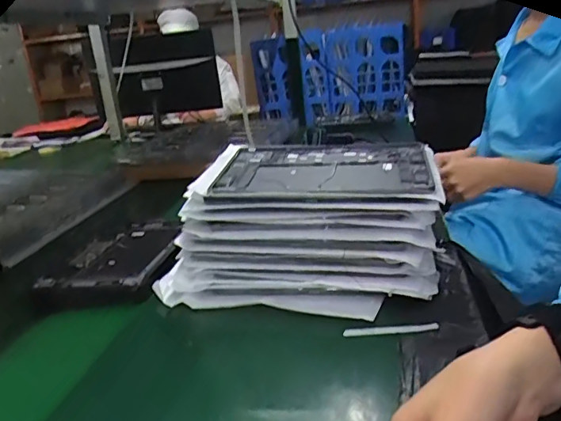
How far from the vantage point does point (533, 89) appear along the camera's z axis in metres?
1.01

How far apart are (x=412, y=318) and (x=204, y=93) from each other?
1566 millimetres

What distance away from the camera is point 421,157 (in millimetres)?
624

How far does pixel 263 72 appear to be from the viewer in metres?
1.71

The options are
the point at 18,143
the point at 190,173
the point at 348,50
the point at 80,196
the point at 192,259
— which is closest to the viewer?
the point at 192,259

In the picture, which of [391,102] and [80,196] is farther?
[391,102]

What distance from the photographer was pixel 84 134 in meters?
2.09

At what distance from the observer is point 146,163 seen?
4.139ft

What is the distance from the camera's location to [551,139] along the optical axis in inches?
43.89

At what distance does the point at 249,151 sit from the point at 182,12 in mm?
1492

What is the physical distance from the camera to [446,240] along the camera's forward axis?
0.74 meters

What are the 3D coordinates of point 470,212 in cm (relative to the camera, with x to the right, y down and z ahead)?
(39.8, 0.4, 107.6)

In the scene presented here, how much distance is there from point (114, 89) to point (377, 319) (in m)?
1.60

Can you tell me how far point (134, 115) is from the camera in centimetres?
200.7

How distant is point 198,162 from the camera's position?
3.900 feet

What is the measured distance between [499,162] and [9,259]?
92.2 centimetres

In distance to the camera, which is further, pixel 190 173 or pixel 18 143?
pixel 18 143

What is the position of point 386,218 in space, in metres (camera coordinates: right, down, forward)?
(0.114, 0.009, 0.550)

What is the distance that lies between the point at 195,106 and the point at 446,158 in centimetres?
111.4

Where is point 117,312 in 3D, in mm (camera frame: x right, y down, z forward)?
(-191, 120, 602)

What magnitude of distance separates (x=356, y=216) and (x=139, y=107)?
160.6cm

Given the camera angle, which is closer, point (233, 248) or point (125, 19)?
point (233, 248)

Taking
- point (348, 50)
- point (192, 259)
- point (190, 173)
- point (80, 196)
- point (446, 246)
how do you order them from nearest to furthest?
point (192, 259) → point (446, 246) → point (80, 196) → point (190, 173) → point (348, 50)
